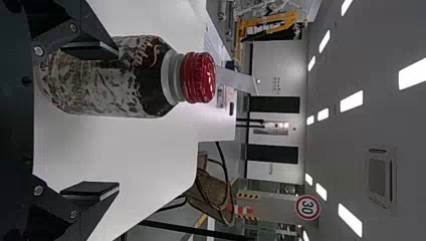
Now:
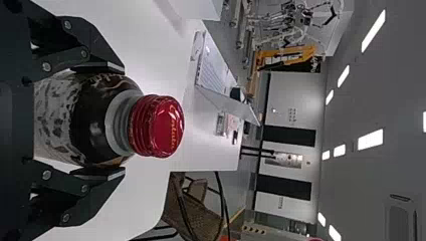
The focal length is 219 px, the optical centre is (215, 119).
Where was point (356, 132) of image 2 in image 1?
[338, 95]
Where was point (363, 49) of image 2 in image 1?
[342, 13]
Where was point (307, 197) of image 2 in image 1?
[295, 161]
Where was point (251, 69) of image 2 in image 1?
[234, 41]
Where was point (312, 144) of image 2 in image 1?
[297, 110]
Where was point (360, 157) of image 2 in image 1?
[342, 118]
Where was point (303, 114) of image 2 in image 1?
[287, 83]
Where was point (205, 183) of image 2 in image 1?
[205, 155]
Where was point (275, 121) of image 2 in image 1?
[260, 91]
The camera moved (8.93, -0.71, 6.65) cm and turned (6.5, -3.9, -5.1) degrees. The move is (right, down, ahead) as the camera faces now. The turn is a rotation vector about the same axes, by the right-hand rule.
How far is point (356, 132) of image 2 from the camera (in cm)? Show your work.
In image 1: (338, 95)
Lens distortion: small
With the camera's turn undone = (338, 95) rotated by (-6.5, 3.9, 5.1) degrees = (359, 132)
Disparity in x = 359 - 356 = 3 px, too small to triangulate
Depth by eye: about 465.8 cm
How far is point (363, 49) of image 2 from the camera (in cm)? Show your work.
In image 1: (342, 13)
Lens distortion: small
With the camera's turn undone = (342, 13) rotated by (-6.5, 3.9, 5.1) degrees = (364, 50)
Disparity in x = 364 - 363 = 1 px, too small to triangulate
Depth by eye: about 473.7 cm
